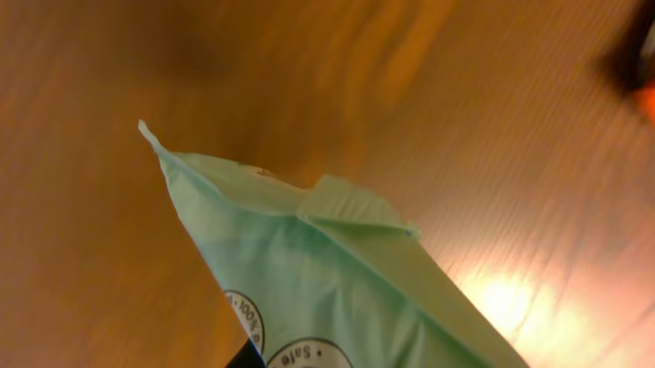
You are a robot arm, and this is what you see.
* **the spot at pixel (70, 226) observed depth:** 237 mm
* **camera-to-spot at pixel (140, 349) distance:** 251 mm
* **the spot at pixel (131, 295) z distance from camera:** 245 mm
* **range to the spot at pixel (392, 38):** 208 mm
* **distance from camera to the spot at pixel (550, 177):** 219 mm
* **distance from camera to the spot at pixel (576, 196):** 221 mm
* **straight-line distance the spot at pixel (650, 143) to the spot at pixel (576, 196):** 55 mm
